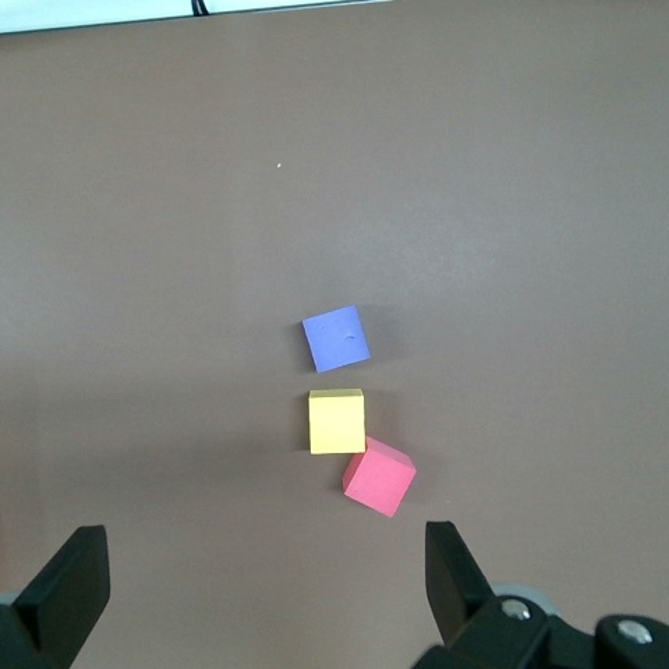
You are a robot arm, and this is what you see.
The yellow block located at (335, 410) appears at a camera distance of 58.6 centimeters.
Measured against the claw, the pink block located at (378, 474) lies right.
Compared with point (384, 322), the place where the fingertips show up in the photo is lower.
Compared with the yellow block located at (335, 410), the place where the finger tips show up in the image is lower.
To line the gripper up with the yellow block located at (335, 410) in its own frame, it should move 4.9 centimeters right and 6.9 centimeters down.
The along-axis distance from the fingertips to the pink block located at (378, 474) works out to 41.4 centimeters.
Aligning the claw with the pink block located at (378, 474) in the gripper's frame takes 9.7 centimeters right and 14.1 centimeters down.
